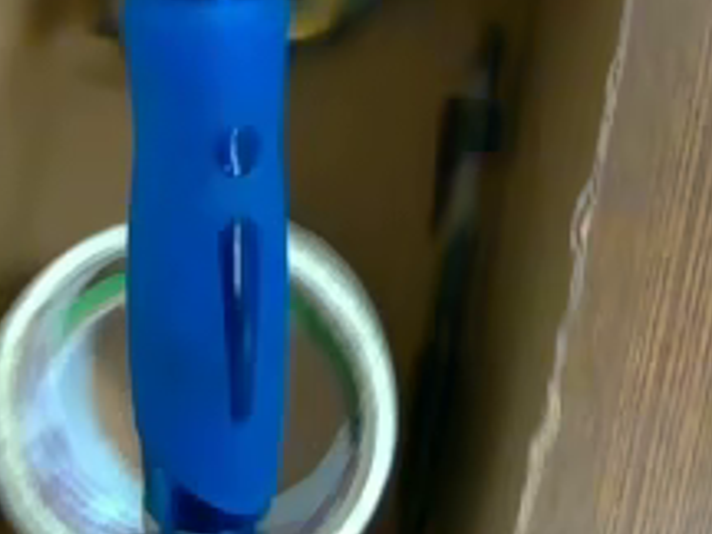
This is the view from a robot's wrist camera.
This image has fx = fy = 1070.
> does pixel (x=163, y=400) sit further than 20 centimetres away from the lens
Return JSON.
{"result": false}
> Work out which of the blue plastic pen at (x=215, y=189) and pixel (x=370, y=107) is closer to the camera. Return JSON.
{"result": "blue plastic pen at (x=215, y=189)"}
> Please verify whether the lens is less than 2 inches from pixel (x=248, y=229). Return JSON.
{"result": false}
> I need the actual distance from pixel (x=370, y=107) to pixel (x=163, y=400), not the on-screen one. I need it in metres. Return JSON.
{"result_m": 0.221}
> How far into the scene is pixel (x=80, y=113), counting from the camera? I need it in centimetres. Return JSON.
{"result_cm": 29.8}
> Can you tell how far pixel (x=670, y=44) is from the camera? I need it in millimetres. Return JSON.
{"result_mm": 291}
